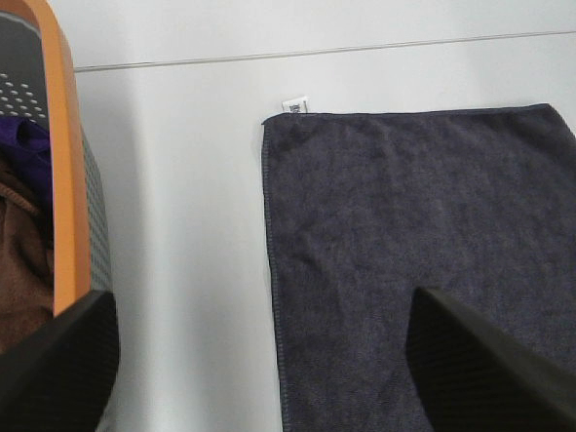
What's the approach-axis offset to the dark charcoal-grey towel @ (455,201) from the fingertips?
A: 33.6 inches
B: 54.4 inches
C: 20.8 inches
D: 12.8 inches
D
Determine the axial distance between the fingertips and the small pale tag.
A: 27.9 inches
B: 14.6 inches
B
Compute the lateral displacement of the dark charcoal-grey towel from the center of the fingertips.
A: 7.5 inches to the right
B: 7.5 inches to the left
A
